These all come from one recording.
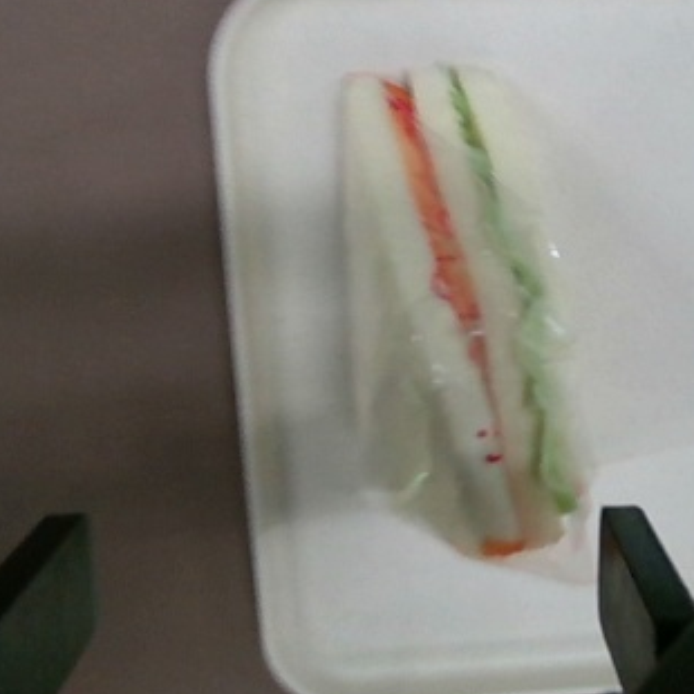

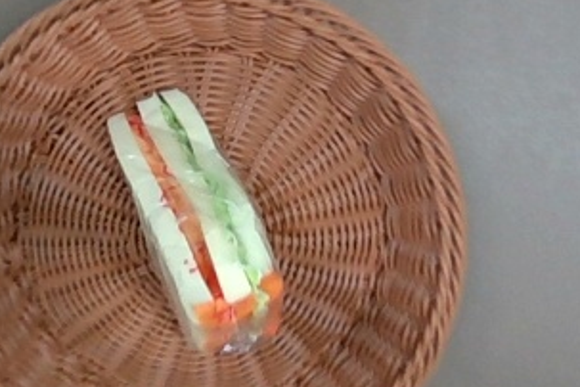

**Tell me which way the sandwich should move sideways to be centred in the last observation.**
right

